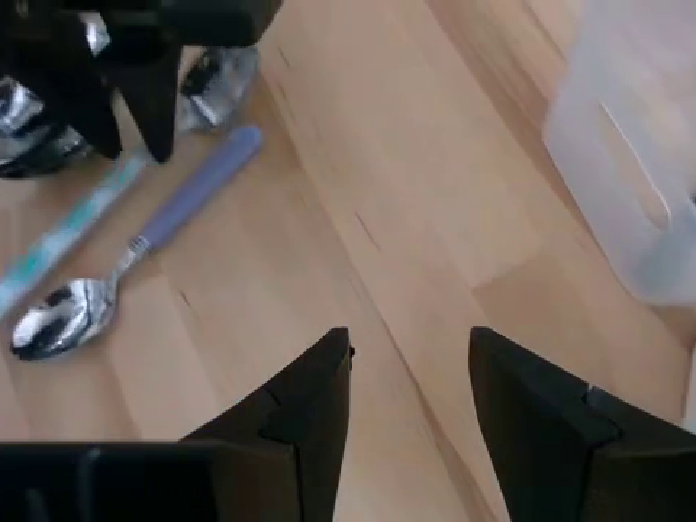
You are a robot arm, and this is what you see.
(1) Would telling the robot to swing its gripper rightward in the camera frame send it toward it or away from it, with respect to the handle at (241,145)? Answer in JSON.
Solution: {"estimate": "away from it"}
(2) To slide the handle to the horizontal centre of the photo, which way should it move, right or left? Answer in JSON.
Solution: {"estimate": "right"}
